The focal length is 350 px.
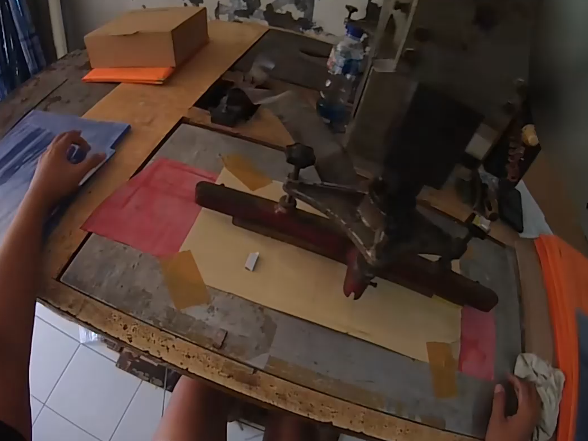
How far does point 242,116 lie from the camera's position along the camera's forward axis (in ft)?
2.257

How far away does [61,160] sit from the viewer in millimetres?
431

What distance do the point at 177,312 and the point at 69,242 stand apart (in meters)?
0.203

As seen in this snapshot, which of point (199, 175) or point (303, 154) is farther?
point (199, 175)

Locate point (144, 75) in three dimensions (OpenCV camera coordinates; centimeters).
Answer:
(-33.2, -35.8, 71.6)

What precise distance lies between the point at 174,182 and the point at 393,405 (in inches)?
18.36

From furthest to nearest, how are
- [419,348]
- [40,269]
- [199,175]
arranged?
[199,175] → [419,348] → [40,269]

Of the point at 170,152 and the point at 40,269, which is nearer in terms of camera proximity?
the point at 40,269

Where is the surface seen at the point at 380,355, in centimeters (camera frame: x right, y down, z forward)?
(12.4, 17.4, 43.1)

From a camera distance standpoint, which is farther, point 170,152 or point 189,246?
point 170,152

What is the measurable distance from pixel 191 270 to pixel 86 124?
15.81 inches

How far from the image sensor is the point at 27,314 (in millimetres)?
306

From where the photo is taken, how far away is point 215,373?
37.0cm

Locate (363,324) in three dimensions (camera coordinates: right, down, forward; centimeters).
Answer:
(9.9, 13.7, 45.2)

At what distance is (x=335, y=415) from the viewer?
1.219 feet

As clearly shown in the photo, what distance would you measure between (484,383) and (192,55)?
976 mm

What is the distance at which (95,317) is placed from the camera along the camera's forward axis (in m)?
0.368

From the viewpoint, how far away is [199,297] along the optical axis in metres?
0.422

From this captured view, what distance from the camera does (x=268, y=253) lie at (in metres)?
0.485

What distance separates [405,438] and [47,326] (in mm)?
1367

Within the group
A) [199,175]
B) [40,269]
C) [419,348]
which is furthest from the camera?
[199,175]

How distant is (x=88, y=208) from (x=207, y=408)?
1.475ft

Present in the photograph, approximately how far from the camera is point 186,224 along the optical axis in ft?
1.596
